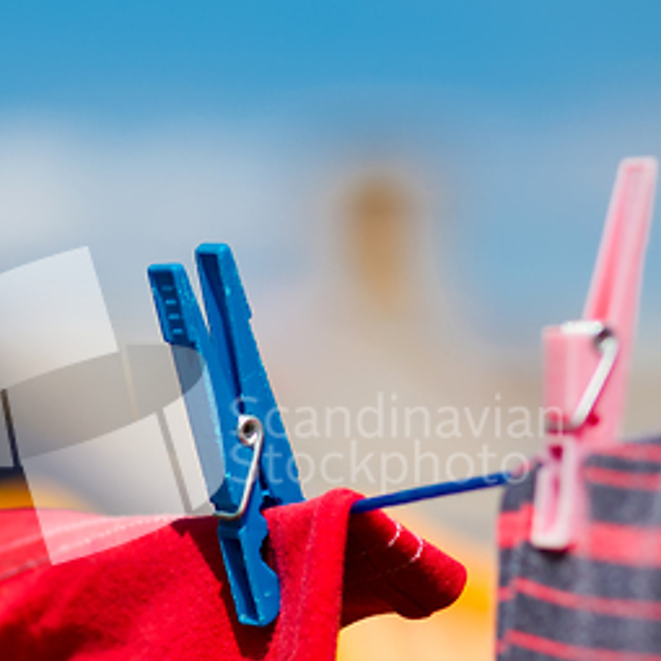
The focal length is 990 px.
Camera distance of the blue clothespin at [231, 418]?
A: 20 cm
B: 9 cm
C: 42 cm
Answer:
A
Depth of the clothespin spring at [255, 465] from the viewer?
A: 20 cm
B: 39 cm
Answer:
A
Would you say the surface at [527, 628] or the surface at [60, 387] is farther from the camera?
A: the surface at [60, 387]
B: the surface at [527, 628]
Answer:
A
In this picture, how far from the camera is the pink clothespin at [592, 359]?
A: 31 cm
B: 8 cm
C: 16 cm
D: 4 cm
Answer:
C
How far would I have to move to get from the clothespin spring at [255, 465] to the blue clothespin at [231, 418] in a straight line? No need to be exact.
Answer:
1 cm
how far is the pink clothespin at [592, 359] from the surface at [60, 387] in real life
A: 58 cm
B: 17 cm
C: 109 cm
D: 31 cm
Answer:
B
More than 40 cm between the camera and the surface at [408, 561]?
A: Yes
B: No
Answer:
B
